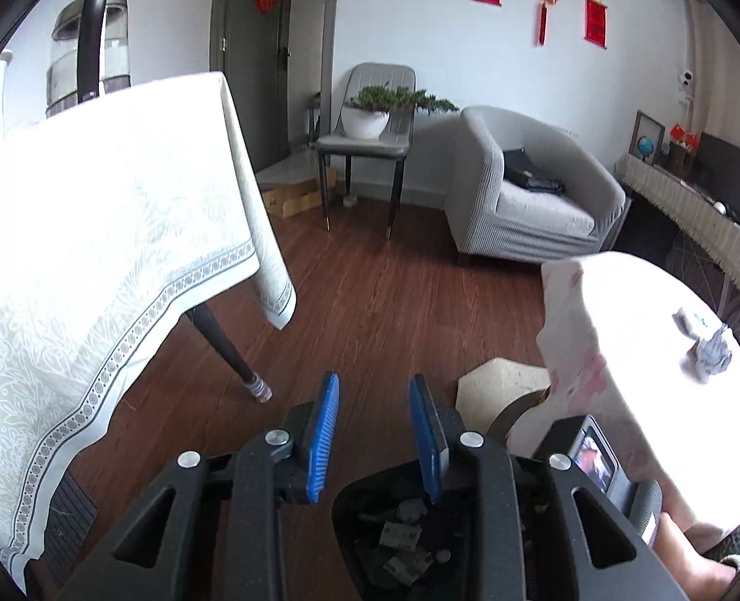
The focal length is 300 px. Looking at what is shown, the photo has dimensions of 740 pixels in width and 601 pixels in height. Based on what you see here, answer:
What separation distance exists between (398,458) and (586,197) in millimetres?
1264

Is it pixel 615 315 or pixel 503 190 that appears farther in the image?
pixel 503 190

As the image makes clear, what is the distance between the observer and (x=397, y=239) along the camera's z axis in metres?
1.399

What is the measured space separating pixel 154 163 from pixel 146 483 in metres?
0.730

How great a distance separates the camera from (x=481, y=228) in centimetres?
104.2

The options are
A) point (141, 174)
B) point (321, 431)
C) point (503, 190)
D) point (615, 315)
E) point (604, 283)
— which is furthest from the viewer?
point (503, 190)

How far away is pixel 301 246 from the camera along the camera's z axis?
131.3 centimetres

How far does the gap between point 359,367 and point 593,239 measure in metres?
1.093

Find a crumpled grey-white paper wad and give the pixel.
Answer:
(711,356)

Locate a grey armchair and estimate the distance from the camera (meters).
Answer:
[532, 192], 1.060 meters

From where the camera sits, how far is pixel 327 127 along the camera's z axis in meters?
1.524

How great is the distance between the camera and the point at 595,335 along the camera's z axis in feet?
0.768

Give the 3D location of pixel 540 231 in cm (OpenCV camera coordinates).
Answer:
(65.8, -27.0, 100.7)

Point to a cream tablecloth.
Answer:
[106,236]

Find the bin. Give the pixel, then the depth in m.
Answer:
[400,529], 0.466 m

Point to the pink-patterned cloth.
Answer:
[635, 334]

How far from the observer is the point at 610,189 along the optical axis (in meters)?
0.877

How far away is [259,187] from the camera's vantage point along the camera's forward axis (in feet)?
6.299

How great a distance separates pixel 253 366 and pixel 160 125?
712mm

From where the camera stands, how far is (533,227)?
100.2cm

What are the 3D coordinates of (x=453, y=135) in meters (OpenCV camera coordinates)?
(0.447, -0.889, 1.399)

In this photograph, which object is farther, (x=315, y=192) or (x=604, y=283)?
(x=315, y=192)
